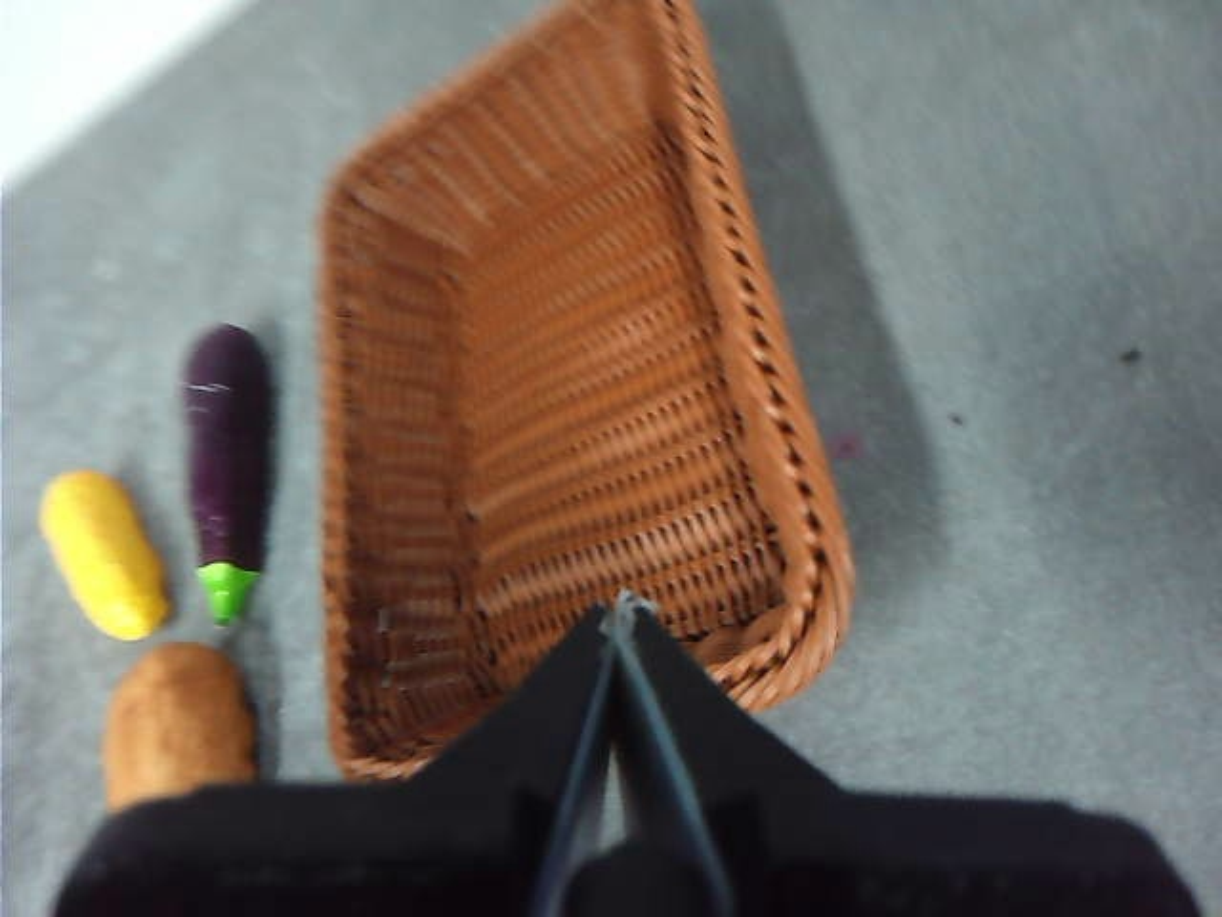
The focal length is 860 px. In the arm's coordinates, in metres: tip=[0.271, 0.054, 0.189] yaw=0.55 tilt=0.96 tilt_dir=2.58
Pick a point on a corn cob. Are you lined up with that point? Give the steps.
Corn cob: at (105, 554)
Going straight down, the gripper lands at: (935, 779)
Offset right in the picture ≈ -0.403 m
Offset up in the picture ≈ 0.125 m
Picture right, in the arm's axes = (cos(yaw), sin(yaw)) = (cos(0.55), sin(0.55)) = (0.853, 0.523)
Picture up, in the arm's axes = (-sin(yaw), cos(yaw)) = (-0.523, 0.853)
Move = offset right × picture right + offset up × picture up = -0.403 × (0.853, 0.523) + 0.125 × (-0.523, 0.853) = (-0.409, -0.104) m
New position = tip + move = (0.271, 0.054) + (-0.409, -0.104) = (-0.138, -0.050) m
Distance to move = √((-0.409)² + (-0.104)²) = 0.422 m
Lined up (within 0.02 m)? 0.422 ≥ 0.02, so no
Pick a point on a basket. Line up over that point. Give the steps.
Basket: at (573, 365)
Going straight down, the gripper lands at: (935, 779)
Offset right in the picture ≈ -0.114 m
Offset up in the picture ≈ 0.161 m
Picture right, in the arm's axes = (cos(yaw), sin(yaw)) = (cos(0.55), sin(0.55)) = (0.853, 0.523)
Picture up, in the arm's axes = (-sin(yaw), cos(yaw)) = (-0.523, 0.853)
Move = offset right × picture right + offset up × picture up = -0.114 × (0.853, 0.523) + 0.161 × (-0.523, 0.853) = (-0.181, 0.078) m
New position = tip + move = (0.271, 0.054) + (-0.181, 0.078) = (0.090, 0.132) m
Distance to move = √((-0.181)² + 0.078²) = 0.197 m
Already lined up (within 0.02 m)? 0.197 ≥ 0.02, so no
